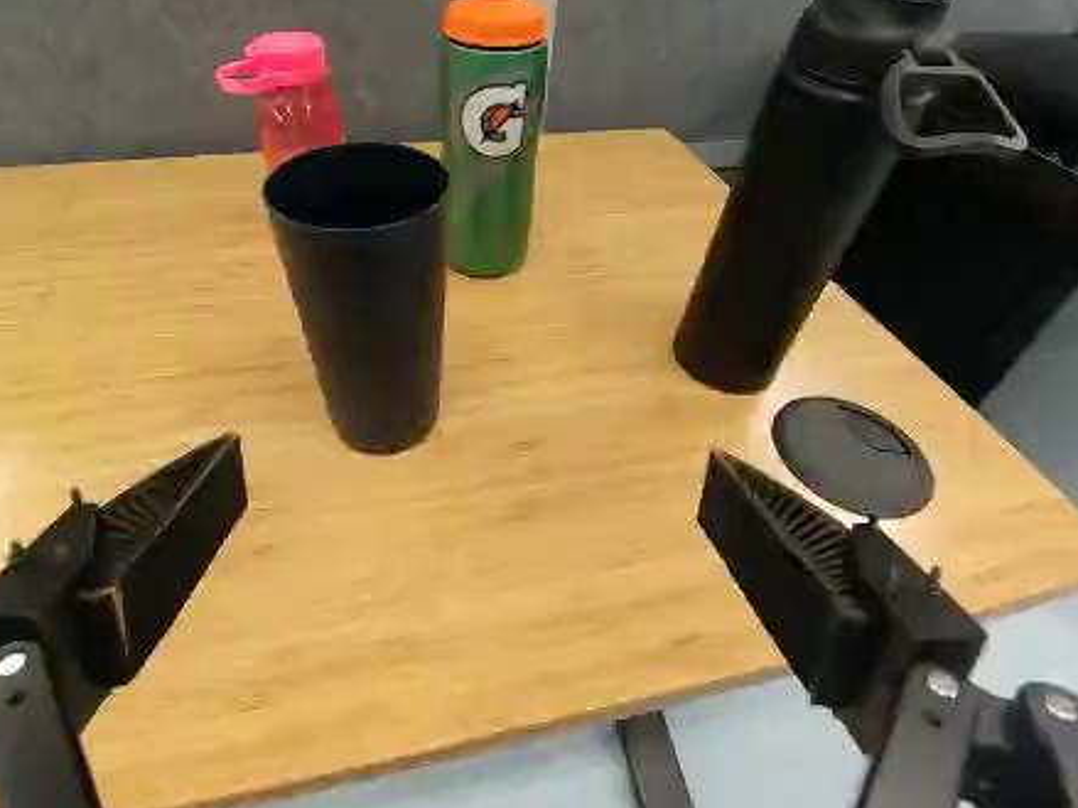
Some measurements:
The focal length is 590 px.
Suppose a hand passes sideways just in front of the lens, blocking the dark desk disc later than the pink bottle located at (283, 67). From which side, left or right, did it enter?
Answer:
left
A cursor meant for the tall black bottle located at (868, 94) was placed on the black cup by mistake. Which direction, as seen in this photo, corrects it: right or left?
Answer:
right
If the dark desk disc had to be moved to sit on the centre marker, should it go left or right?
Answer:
left
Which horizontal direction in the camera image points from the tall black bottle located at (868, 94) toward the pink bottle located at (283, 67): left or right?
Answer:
left
